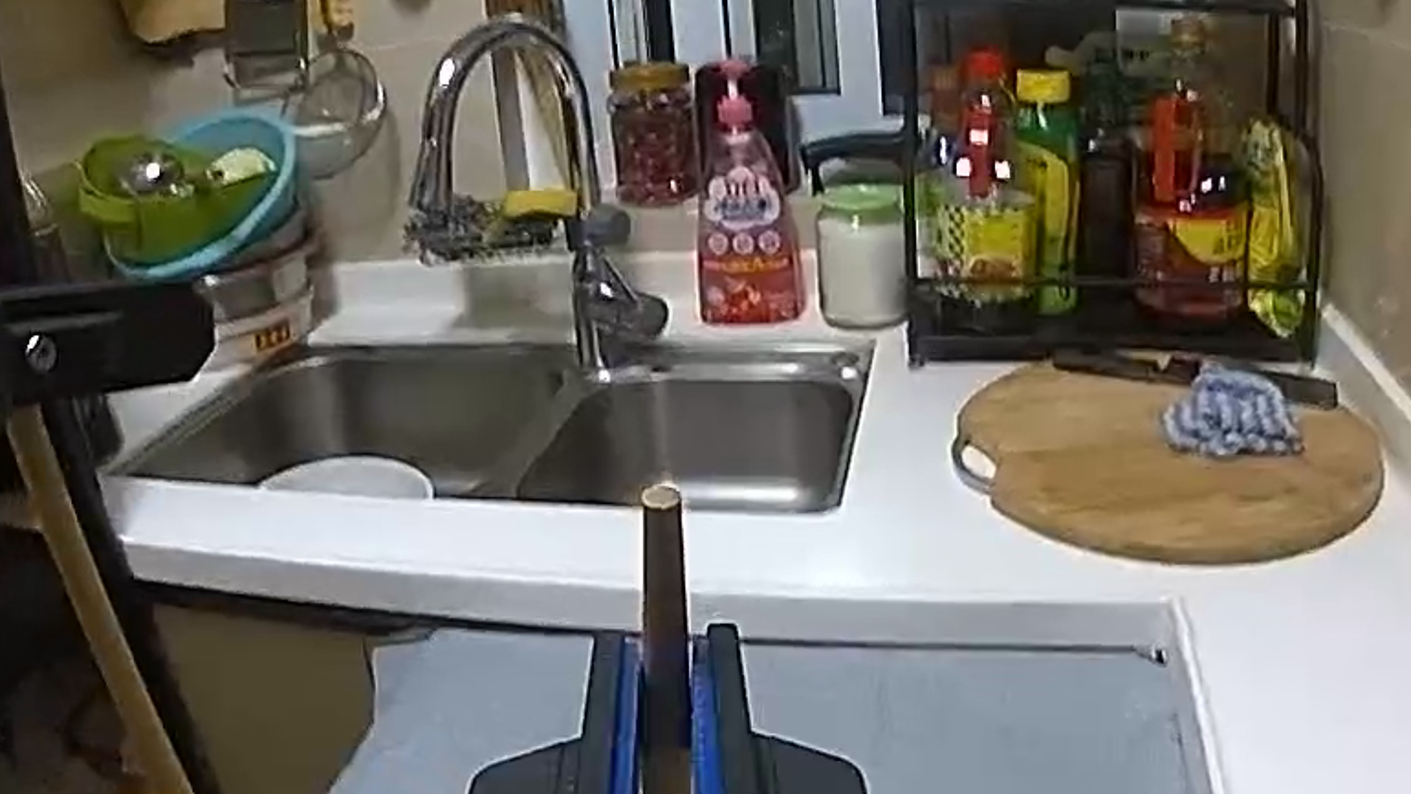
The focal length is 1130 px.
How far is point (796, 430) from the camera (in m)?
1.099
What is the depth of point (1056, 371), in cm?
95.0
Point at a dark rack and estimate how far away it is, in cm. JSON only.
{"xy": [1012, 8], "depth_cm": 103.5}
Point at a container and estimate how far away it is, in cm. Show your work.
Pixel: (656, 149)
Edge pixels: (648, 64), (660, 206)
Apparent size = sqrt((660 - 648)^2 + (206 - 64)^2) = 143 px
Physical size ≈ 16.0 cm
Distance = focal length * physical size / apparent size = 1130 * 16.0 / 143 = 126.4 cm
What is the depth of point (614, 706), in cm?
10.7
